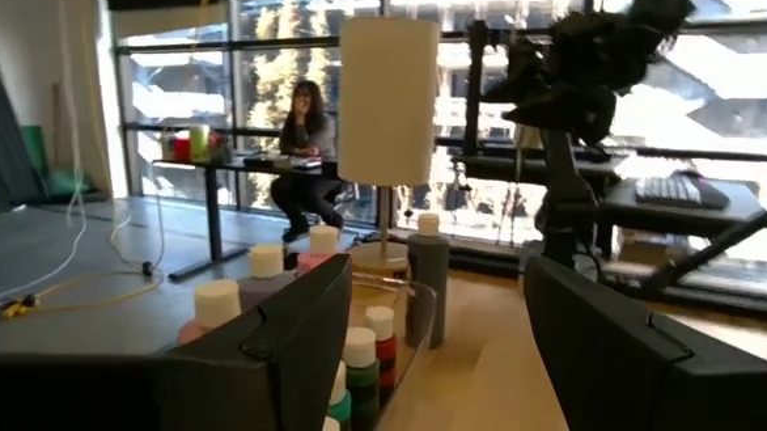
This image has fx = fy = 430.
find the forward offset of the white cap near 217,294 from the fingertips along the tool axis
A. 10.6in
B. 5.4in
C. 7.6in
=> B.
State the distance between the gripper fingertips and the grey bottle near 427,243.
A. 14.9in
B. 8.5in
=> A.
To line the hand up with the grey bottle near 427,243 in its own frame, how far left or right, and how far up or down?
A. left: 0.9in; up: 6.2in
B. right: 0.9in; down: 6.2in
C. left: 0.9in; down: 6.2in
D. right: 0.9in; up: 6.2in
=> B.
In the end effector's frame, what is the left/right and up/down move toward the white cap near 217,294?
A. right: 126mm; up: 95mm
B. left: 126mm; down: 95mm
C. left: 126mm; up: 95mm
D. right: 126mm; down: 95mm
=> B.
